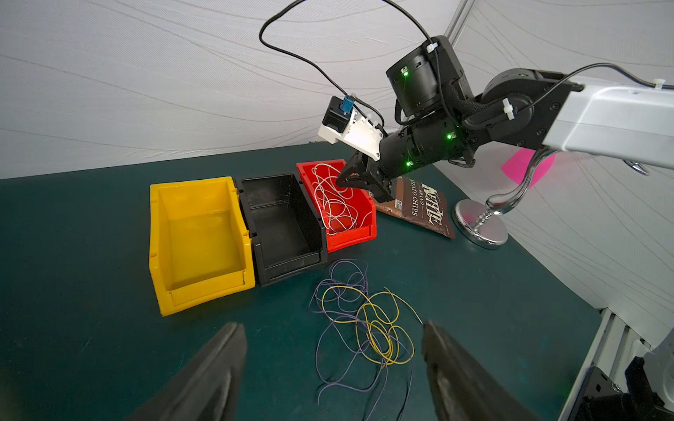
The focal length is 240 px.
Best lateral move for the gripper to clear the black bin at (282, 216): right.
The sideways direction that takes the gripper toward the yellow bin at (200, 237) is left.
